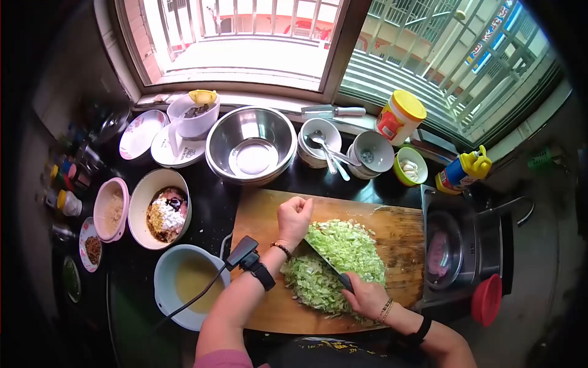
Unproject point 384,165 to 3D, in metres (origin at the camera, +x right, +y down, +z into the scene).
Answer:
(0.211, -0.072, 0.459)

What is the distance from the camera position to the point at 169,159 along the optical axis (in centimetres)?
39.1

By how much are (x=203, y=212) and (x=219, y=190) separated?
0.255ft

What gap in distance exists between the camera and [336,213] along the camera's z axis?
47.4 cm

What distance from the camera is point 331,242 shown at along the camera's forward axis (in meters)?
0.428

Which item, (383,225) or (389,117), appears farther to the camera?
(383,225)

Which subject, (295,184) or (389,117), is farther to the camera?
(295,184)

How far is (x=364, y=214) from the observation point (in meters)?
0.486

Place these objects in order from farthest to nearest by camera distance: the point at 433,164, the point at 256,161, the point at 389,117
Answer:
the point at 433,164 → the point at 256,161 → the point at 389,117

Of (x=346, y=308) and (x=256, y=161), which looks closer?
(x=346, y=308)

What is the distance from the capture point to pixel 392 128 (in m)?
0.447

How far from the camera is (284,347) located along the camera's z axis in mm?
280

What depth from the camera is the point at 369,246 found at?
0.438 meters

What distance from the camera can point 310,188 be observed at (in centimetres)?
59.8

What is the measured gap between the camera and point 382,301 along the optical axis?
0.300m

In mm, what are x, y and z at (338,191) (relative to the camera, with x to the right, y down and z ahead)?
(110, -5, 606)

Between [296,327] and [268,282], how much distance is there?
0.605 feet

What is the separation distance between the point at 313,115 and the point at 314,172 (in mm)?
182

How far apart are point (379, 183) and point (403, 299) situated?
36.5 centimetres

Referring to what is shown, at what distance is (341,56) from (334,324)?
645 millimetres

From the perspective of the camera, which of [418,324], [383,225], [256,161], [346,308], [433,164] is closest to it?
[418,324]

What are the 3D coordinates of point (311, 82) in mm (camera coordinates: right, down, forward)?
(26, -395, 591)

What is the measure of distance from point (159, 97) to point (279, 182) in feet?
1.775
